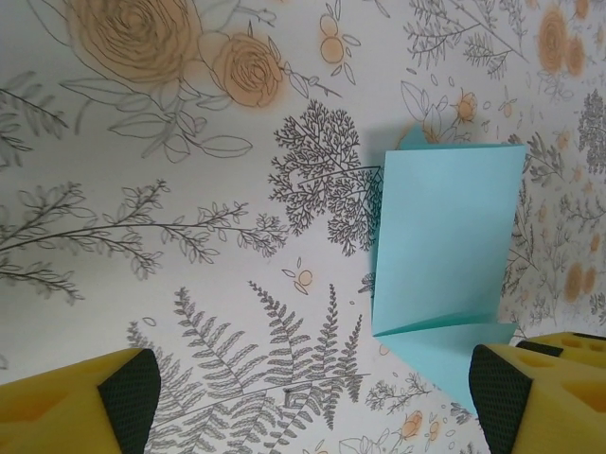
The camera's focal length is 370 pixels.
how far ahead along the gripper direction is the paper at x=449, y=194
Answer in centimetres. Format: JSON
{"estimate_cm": 11.4}
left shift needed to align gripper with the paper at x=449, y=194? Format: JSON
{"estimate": false}
